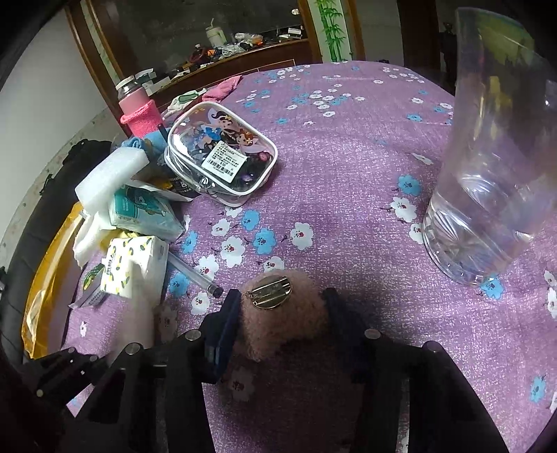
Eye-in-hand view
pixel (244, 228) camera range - 17 cm.
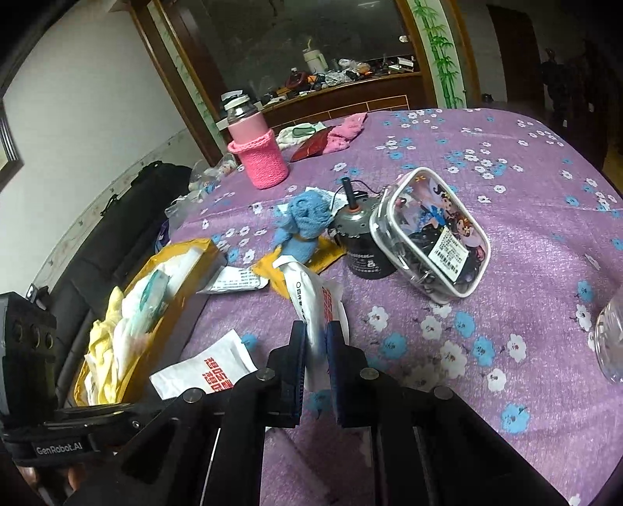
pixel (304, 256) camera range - 21 cm.
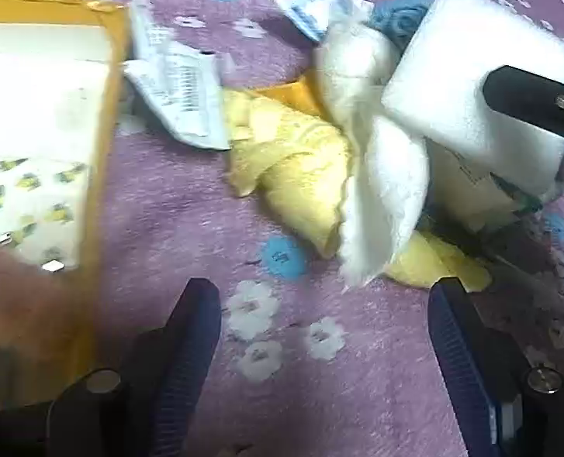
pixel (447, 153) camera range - 19 cm.
